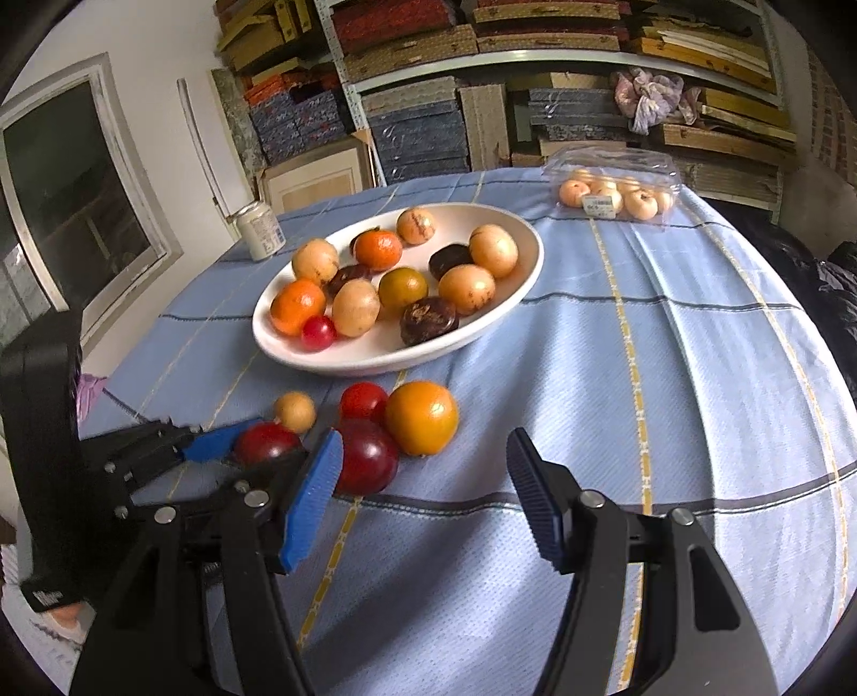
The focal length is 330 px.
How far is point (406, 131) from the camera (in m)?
1.13
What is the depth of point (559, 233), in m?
0.31
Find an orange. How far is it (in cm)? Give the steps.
Pixel: (422, 416)
Edges: (421, 380), (421, 456)
Size in the image = 456 - 380 = 76 px
Physical size ~ 3.8 cm
Depth = focal length * physical size / size in the image = 330 * 3.8 / 76 = 16.5 cm
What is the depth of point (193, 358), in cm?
31.2
